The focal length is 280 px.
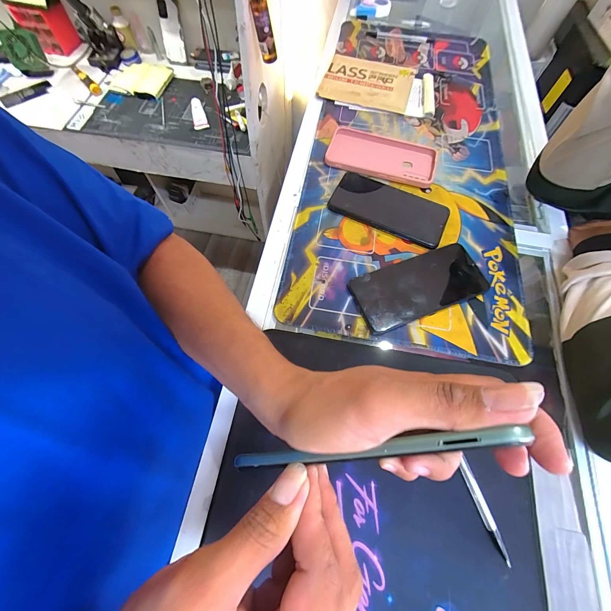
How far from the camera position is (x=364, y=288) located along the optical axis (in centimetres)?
33.7

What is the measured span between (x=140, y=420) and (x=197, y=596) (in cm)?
12.2

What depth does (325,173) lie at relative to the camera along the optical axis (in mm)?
418

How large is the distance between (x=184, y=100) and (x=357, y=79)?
65.3 centimetres

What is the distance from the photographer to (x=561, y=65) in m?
0.75

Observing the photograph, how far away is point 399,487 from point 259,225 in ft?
3.25

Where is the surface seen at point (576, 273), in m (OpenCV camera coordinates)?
(0.316, -0.037, 0.324)

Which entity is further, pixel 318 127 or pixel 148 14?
pixel 148 14

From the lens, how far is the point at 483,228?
0.39m

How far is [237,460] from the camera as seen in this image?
178 millimetres

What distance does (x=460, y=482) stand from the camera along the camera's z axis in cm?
25.6

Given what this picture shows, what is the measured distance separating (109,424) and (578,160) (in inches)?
20.51

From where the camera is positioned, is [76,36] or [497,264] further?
[76,36]

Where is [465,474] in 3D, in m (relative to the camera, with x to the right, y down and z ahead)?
(0.151, 0.159, 0.258)

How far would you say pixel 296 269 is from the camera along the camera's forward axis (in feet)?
1.16

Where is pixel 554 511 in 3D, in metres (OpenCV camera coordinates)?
(0.992, 0.820, 1.082)

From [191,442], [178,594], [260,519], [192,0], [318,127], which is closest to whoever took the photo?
[178,594]

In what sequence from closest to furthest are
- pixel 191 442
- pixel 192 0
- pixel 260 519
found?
pixel 260 519, pixel 191 442, pixel 192 0

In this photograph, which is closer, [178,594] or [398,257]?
[178,594]

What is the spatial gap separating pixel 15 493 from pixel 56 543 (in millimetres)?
37

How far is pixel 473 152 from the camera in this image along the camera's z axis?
1.466 feet

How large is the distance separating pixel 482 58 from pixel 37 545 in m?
0.85

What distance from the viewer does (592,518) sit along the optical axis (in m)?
0.27
